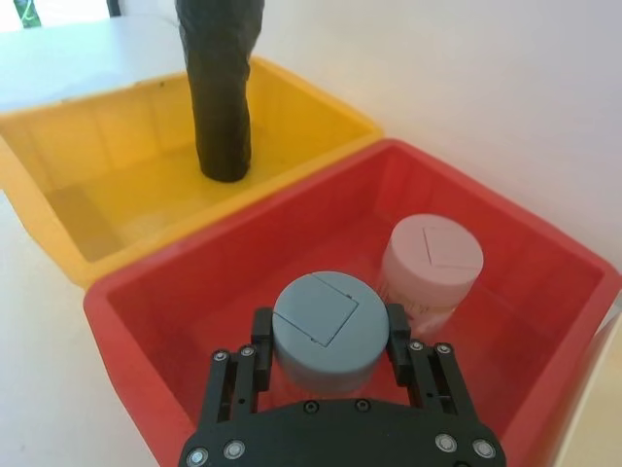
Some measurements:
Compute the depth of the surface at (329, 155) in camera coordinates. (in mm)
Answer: Maybe 277 millimetres.
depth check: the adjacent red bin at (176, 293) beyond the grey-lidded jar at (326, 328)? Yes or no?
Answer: Yes
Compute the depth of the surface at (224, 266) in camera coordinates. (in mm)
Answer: 233 millimetres, roughly.
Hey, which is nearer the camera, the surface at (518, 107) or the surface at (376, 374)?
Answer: The surface at (376, 374), it seems.
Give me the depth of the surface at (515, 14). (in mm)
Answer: Its depth is about 272 millimetres.
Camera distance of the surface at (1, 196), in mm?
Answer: Looks like 311 millimetres.
